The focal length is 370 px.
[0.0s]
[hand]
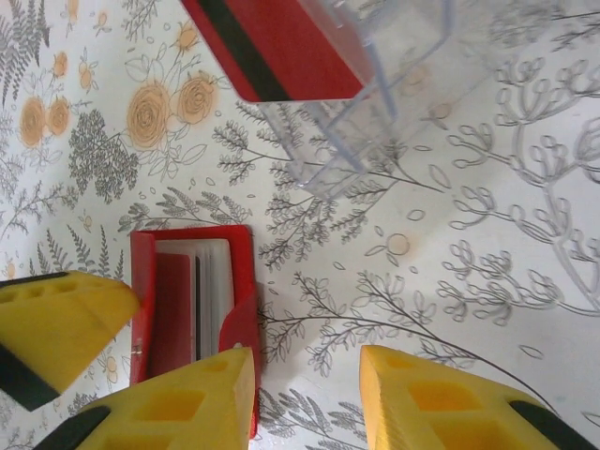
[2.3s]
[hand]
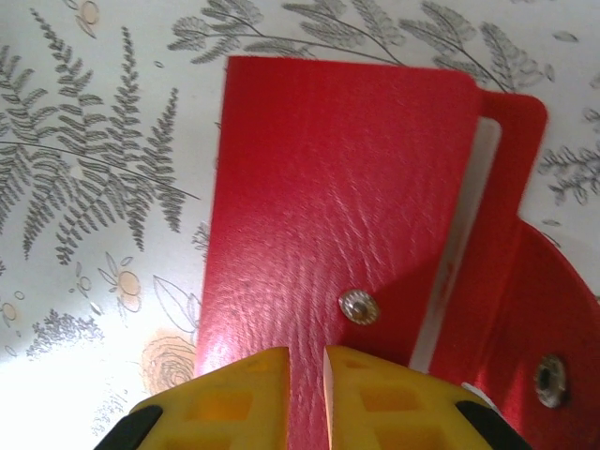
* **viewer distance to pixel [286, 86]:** 0.094 meters
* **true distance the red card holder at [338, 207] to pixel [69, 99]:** 0.116 meters
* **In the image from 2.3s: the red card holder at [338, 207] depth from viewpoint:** 0.093 meters
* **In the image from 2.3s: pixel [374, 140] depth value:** 0.086 meters
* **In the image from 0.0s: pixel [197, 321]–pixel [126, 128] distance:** 0.140 meters
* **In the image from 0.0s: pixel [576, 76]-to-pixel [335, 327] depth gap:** 0.043 meters
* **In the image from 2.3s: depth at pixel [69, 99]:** 0.138 meters
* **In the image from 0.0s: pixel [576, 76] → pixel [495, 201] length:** 0.047 meters
